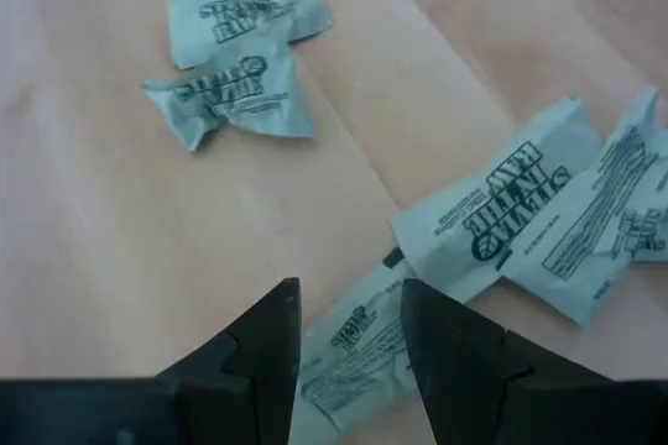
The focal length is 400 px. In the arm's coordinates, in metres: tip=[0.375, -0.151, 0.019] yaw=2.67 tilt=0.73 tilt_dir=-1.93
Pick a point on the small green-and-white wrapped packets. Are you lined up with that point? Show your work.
Small green-and-white wrapped packets: pixel (541, 210)
Going straight down, the gripper lands at: (353, 298)
Gap right in the picture ≈ 0.050 m
Gap up in the picture ≈ 0.020 m
Picture right, in the arm's axes = (cos(yaw), sin(yaw)) = (cos(2.67), sin(2.67)) = (-0.891, 0.454)
Picture up, in the arm's axes = (-sin(yaw), cos(yaw)) = (-0.454, -0.891)
Move = gap right * picture right + gap up * picture up = 0.050 * (-0.891, 0.454) + 0.020 * (-0.454, -0.891) = (-0.054, 0.005) m
New position = tip + move = (0.375, -0.151) + (-0.054, 0.005) = (0.321, -0.146) m
Length of the move = sqrt((-0.054)^2 + 0.005^2) = 0.054 m
Lined up (within 0.02 m)? 0.054 >= 0.02, so no
